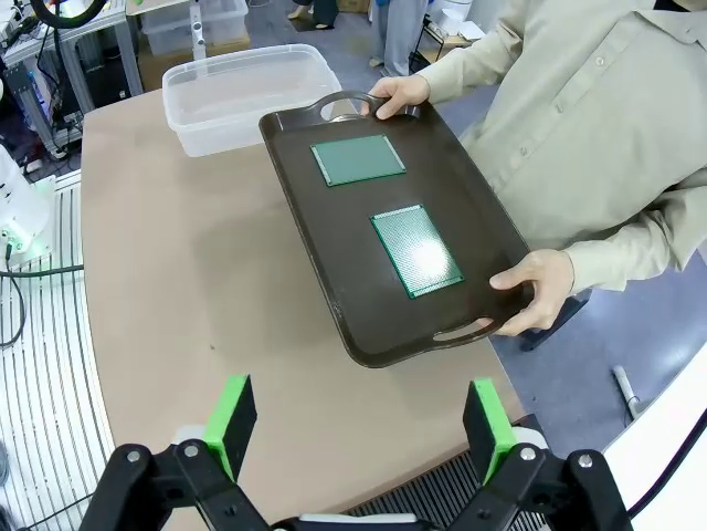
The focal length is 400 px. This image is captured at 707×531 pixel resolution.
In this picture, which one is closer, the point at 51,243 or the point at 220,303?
the point at 220,303

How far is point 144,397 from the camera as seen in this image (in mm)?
490

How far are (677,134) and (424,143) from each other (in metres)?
0.374

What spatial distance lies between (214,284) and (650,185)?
643mm

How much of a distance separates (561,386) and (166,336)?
1.587m

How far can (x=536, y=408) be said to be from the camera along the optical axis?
1.457 m

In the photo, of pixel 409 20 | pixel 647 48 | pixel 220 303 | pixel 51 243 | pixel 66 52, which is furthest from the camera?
pixel 409 20

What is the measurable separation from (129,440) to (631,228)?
2.534ft

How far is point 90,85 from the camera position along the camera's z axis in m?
1.590

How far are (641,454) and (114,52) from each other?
109.88 inches

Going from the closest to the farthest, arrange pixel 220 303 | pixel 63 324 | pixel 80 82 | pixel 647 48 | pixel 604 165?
1. pixel 647 48
2. pixel 604 165
3. pixel 220 303
4. pixel 63 324
5. pixel 80 82

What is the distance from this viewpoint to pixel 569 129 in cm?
45.3

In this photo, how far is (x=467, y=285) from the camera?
18.76 inches

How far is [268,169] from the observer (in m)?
0.697

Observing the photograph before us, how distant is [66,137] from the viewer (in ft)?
4.968

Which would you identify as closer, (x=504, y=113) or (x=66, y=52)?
(x=504, y=113)

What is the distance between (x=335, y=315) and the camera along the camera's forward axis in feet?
1.373

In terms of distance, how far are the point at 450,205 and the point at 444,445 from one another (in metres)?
0.345

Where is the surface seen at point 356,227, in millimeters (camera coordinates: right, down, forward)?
(4, -60, 489)

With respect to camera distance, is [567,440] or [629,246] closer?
[629,246]

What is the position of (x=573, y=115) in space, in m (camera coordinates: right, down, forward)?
(0.293, -0.213, 0.438)

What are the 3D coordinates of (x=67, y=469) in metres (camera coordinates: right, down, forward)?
(-0.513, 0.348, 0.514)

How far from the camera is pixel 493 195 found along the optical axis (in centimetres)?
52.7
